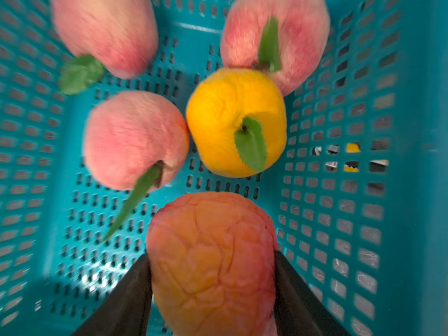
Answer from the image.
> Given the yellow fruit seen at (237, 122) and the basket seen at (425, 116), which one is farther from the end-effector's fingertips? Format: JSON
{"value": "basket"}
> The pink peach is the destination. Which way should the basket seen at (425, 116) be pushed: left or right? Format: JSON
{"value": "left"}
